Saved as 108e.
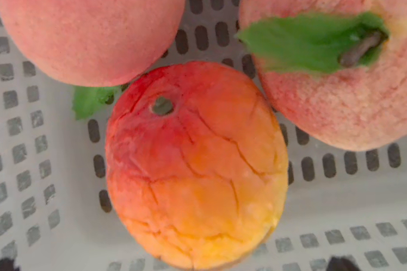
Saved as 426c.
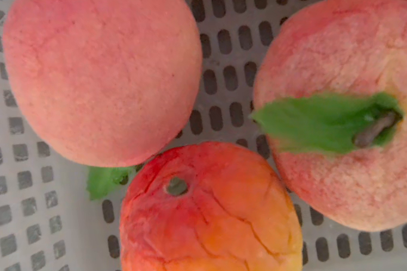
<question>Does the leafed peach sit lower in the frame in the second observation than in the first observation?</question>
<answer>yes</answer>
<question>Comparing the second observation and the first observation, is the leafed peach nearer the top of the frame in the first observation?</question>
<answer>yes</answer>
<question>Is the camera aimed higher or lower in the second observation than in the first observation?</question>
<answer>higher</answer>
